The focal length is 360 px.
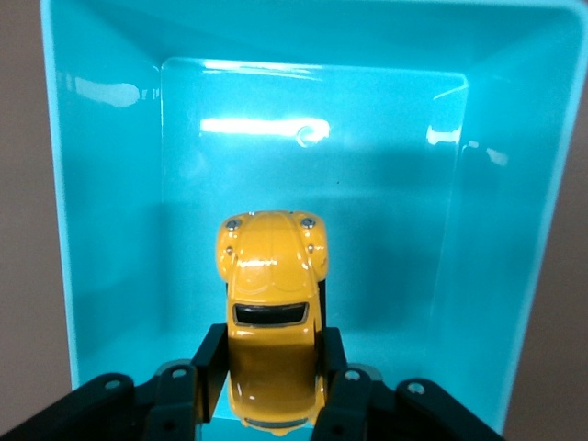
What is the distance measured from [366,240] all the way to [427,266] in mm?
52

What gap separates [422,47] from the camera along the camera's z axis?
0.669 feet

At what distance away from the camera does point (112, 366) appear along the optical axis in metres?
0.23

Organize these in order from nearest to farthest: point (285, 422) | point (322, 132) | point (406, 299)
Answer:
point (285, 422), point (322, 132), point (406, 299)

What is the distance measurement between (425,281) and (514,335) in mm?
95

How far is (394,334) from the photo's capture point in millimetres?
288

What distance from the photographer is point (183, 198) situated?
0.905 ft

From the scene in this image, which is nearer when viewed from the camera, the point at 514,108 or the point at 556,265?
the point at 514,108

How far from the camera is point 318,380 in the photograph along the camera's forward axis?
146mm

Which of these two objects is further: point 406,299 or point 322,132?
point 406,299

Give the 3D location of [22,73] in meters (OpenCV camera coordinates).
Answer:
(-0.203, -0.112, 0.261)

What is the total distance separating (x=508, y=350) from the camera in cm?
18.7

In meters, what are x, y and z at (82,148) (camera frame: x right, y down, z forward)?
(-0.115, -0.041, 0.189)

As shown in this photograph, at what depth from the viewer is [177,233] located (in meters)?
0.28

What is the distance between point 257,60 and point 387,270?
0.18 m

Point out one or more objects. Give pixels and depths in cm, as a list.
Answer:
- bin (111, 230): 21.9 cm
- car (271, 303): 13.7 cm

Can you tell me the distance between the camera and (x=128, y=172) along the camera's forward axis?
0.23 metres

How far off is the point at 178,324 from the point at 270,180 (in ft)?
0.48
